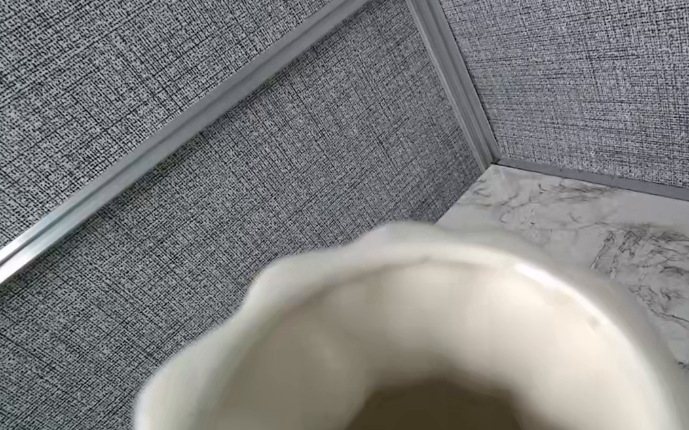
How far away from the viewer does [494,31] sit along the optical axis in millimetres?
722

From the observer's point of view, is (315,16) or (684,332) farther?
(315,16)

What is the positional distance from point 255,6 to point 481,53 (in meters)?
0.38

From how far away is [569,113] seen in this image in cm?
67.9

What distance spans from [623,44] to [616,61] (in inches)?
1.02

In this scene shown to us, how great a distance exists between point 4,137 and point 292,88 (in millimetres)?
371

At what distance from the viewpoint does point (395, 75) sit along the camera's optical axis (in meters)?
0.84

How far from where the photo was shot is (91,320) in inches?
28.26

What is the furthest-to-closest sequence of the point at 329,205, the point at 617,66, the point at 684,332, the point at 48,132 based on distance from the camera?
1. the point at 329,205
2. the point at 48,132
3. the point at 617,66
4. the point at 684,332

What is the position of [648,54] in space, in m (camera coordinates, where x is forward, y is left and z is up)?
(0.513, -0.391, 0.195)

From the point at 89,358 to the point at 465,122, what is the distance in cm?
74.5

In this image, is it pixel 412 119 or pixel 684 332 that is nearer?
pixel 684 332

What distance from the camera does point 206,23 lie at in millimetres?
711

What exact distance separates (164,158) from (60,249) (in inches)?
6.92

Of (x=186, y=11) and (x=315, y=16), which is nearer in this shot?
(x=186, y=11)

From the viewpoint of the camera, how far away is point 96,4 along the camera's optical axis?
659 mm

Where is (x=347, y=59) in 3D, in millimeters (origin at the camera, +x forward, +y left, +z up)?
(808, -14, 253)

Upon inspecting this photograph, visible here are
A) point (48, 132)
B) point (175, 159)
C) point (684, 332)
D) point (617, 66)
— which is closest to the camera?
point (684, 332)

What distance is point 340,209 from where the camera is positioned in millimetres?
843

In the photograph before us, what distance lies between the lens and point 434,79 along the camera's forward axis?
0.88 metres

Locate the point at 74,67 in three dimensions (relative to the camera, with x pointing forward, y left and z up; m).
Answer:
(0.659, 0.333, 0.173)

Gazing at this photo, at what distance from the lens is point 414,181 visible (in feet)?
2.93

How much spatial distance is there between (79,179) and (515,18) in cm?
66.1
